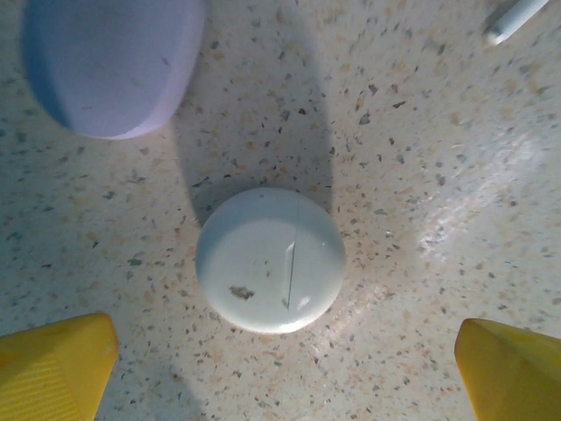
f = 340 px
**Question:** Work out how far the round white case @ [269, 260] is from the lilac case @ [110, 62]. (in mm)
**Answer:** Looks like 69 mm.

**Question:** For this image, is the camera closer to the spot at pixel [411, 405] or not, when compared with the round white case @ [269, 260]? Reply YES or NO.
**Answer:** NO

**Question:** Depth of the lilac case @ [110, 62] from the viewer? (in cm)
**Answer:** It's roughly 8.7 cm from the lens.

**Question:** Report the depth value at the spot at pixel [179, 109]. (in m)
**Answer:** 0.114 m, roughly.

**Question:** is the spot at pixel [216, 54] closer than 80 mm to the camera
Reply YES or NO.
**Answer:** NO

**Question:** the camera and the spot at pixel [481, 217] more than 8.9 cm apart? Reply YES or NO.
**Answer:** YES

